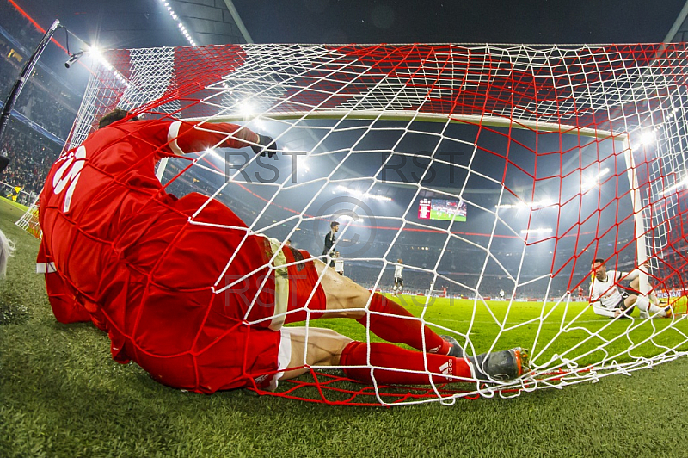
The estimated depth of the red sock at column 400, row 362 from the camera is 103.6 cm.
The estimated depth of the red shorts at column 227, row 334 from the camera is 91.8 cm.
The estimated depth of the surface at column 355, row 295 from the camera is 110.4 cm.
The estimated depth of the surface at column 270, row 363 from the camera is 96.2 cm.
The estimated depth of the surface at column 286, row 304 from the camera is 99.3 cm.
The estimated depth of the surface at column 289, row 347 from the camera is 100.2 cm.
